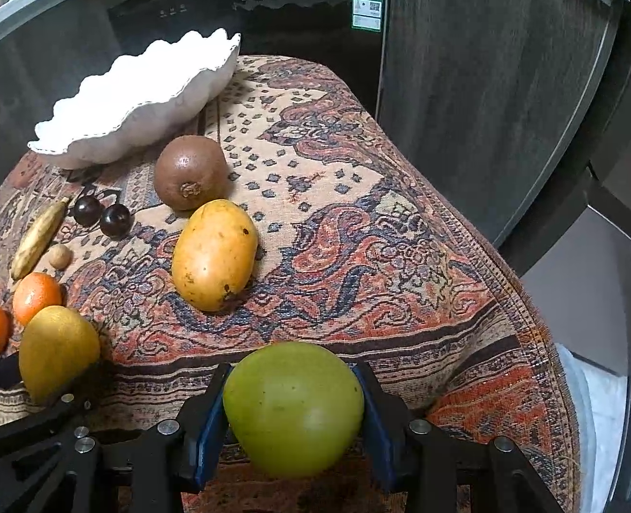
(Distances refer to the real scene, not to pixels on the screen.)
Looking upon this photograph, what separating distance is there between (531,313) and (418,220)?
0.332ft

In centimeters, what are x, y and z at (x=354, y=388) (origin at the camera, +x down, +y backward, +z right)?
(4.0, -8.5, 1.3)

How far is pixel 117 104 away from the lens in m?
0.325

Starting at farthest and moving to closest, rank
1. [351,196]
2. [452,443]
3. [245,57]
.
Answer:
[245,57], [351,196], [452,443]

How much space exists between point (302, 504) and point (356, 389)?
82 mm

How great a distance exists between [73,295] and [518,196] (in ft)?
2.236

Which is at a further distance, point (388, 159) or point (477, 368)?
point (388, 159)

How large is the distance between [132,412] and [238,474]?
7.2 centimetres

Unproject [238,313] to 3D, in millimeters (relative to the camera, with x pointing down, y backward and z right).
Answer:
(33, -165, -44)

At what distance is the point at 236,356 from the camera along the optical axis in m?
0.150

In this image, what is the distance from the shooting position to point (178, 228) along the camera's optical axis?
0.668 feet

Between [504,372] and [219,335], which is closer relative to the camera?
[504,372]

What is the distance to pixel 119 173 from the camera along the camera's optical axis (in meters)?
0.252

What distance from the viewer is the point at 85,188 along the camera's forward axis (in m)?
0.245

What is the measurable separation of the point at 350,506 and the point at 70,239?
302mm

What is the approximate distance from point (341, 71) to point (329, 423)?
0.517 meters

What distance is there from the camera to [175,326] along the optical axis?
0.159 m

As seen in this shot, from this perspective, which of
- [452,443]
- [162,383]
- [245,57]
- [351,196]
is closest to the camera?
[452,443]

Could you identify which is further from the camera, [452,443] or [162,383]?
[162,383]

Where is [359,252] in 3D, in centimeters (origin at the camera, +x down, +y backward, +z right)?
(-0.2, -18.5, 2.8)

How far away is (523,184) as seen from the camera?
0.452 metres

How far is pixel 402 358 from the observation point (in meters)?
0.148

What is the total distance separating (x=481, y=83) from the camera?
35.0 cm
